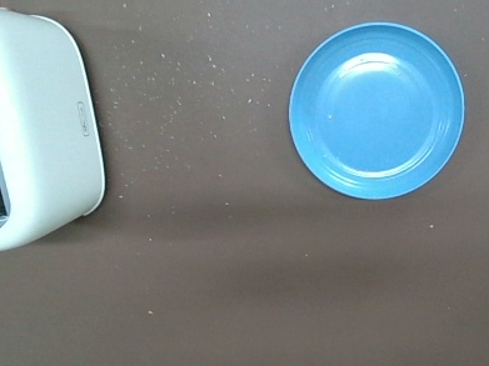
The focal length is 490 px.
When adding a border on one side to centre the white toaster, which side gets the border, left or right?
Answer:
left
Is the blue plate at pixel x=377, y=100 closest to the left or right edge of the photo?
Answer:
right
